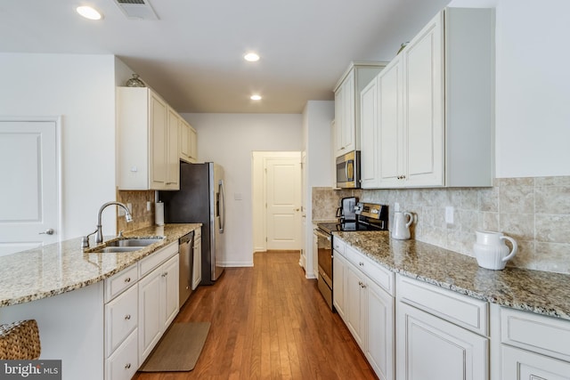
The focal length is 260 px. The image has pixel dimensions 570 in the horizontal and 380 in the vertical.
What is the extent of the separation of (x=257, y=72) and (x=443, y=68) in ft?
6.60

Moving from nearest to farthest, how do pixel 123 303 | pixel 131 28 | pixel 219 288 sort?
pixel 123 303 < pixel 131 28 < pixel 219 288

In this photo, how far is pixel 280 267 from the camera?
4.58m

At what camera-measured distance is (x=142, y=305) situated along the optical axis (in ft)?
6.33

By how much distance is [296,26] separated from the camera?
215 cm

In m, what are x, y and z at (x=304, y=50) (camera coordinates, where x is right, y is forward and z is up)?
(0.19, 2.53, 1.36)

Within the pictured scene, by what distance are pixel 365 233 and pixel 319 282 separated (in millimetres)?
1203

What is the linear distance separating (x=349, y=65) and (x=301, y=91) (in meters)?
0.90

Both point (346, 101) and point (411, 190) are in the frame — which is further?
point (346, 101)

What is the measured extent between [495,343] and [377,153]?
162 cm

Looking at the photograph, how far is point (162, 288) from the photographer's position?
2.32 metres

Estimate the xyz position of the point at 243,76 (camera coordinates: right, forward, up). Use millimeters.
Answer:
(-487, 3061, 1342)

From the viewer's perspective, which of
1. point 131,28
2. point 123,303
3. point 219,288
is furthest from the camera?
point 219,288

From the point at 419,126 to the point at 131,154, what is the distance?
2617 millimetres

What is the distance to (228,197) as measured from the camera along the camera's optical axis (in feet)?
14.9

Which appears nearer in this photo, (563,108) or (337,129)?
(563,108)

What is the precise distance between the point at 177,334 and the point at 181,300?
0.47 m

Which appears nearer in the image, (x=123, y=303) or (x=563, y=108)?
(x=563, y=108)

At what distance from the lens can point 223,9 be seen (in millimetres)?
1930

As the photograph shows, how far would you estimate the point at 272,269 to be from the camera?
447 centimetres

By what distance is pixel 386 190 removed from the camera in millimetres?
2869

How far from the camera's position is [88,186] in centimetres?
253

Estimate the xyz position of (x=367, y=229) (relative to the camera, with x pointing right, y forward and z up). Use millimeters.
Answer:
(939, 2963, -446)
